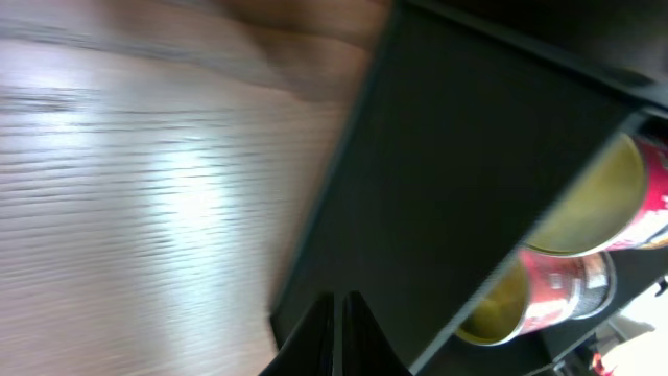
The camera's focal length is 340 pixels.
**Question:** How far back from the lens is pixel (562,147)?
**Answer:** around 7.6 cm

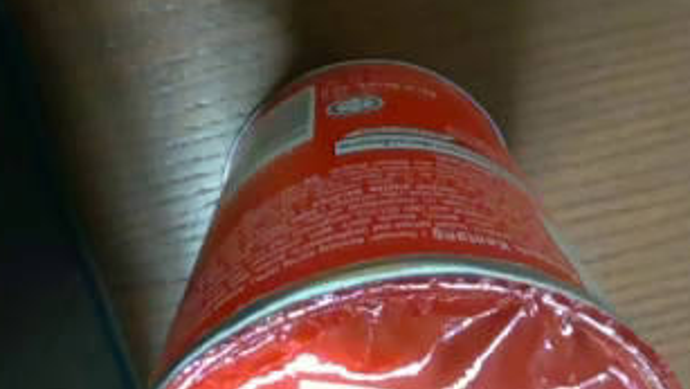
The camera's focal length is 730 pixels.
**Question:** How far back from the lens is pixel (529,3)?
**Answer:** around 15.9 cm

